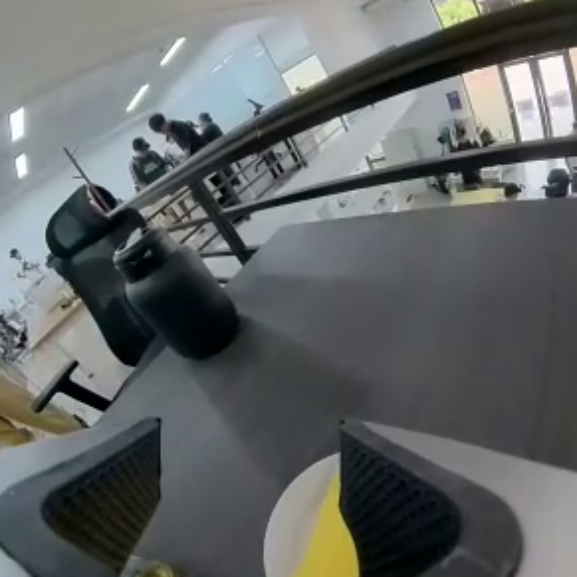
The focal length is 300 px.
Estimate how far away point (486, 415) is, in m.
0.202
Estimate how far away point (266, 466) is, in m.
0.280
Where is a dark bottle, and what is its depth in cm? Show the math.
Position in the image: (175, 298)
Edges: (127, 241), (225, 345)
Span in the image = √((225 - 127)² + (345 - 241)²) = 143 px
True span ≈ 21.9 cm
Distance from the camera = focal length × true span / span in the image = 300 × 21.9 / 143 = 45.9 cm
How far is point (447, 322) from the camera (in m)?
0.294
